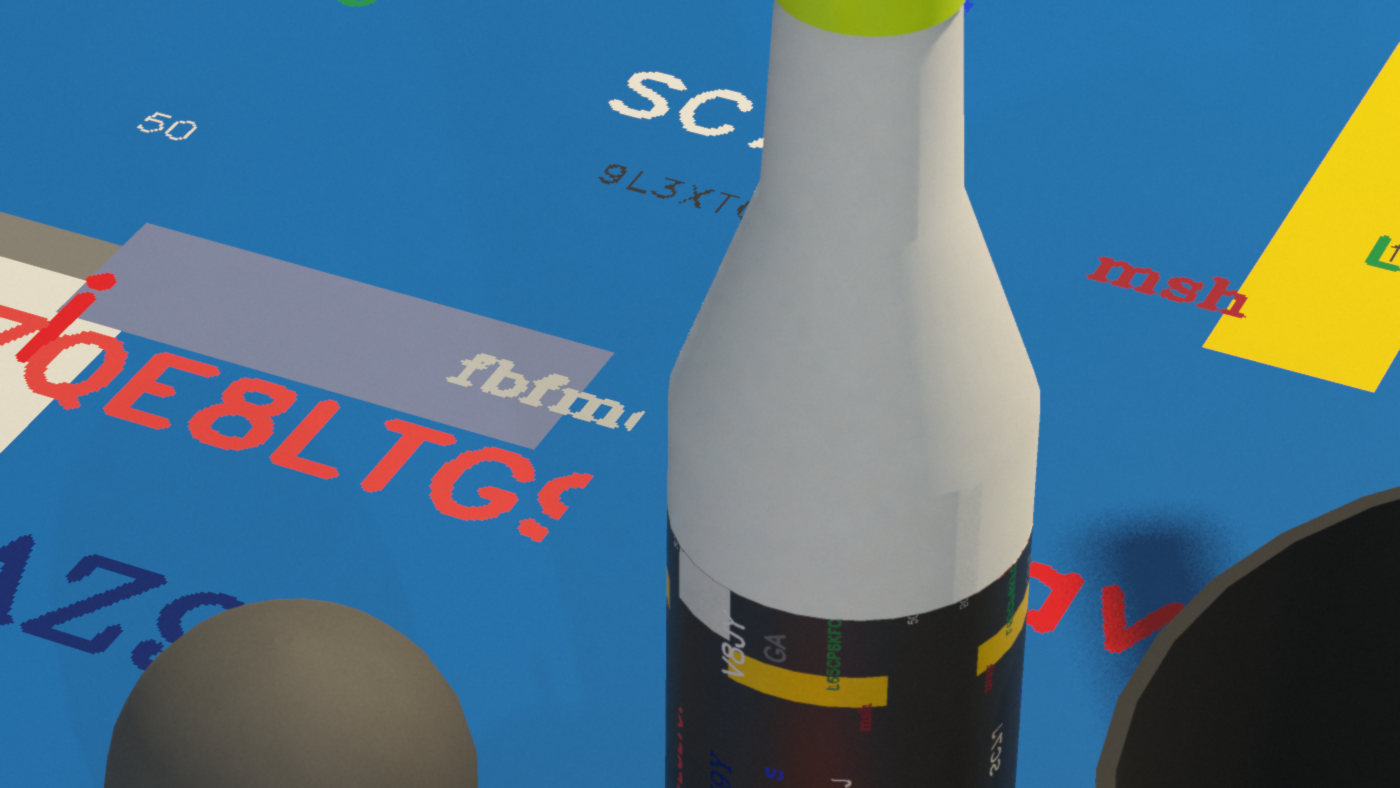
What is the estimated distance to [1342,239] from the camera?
1009mm

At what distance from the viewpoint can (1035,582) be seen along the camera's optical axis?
907 millimetres

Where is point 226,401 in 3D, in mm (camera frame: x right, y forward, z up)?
(-101, 955, -2)

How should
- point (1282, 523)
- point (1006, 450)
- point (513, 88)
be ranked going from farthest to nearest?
point (513, 88) > point (1282, 523) > point (1006, 450)

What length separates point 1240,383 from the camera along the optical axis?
3.161 feet

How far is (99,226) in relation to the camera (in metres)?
1.008

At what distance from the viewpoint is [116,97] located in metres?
1.052

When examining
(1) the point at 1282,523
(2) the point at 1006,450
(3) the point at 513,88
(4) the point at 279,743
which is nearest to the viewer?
(2) the point at 1006,450

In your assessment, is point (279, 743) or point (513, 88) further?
point (513, 88)

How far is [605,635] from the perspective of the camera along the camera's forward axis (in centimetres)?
89.2

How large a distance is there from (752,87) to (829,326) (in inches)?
14.63

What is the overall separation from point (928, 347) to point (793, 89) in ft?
0.155

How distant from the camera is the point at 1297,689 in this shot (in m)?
0.751

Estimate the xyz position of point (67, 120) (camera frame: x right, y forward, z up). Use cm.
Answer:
(-14.7, 104.4, 6.4)

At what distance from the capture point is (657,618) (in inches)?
35.29

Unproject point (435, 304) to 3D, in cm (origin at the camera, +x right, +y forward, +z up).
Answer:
(-5.8, 98.5, 2.0)

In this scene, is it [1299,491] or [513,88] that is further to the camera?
[513,88]

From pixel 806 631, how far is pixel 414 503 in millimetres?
224

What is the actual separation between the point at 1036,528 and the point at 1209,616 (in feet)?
0.668

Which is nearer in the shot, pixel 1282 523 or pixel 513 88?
pixel 1282 523

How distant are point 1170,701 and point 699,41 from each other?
0.390 m

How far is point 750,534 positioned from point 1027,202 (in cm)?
32.4

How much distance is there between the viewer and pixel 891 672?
0.720 m
